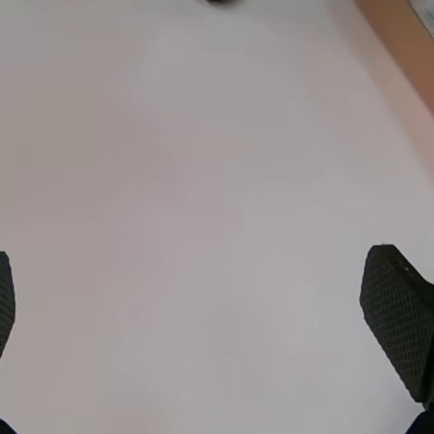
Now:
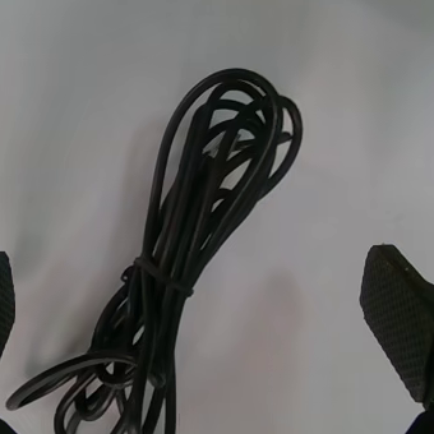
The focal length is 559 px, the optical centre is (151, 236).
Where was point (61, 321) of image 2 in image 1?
out of view
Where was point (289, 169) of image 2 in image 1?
out of view
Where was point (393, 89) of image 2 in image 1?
out of view
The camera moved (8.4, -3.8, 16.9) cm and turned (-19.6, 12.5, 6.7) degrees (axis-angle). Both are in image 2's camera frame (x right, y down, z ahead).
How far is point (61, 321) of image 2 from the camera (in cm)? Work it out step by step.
Match in image 1: out of view, so can't triangulate
Estimated depth ~ 17.1 cm
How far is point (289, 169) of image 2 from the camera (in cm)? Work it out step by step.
Match in image 1: out of view, so can't triangulate
Estimated depth ~ 18.6 cm
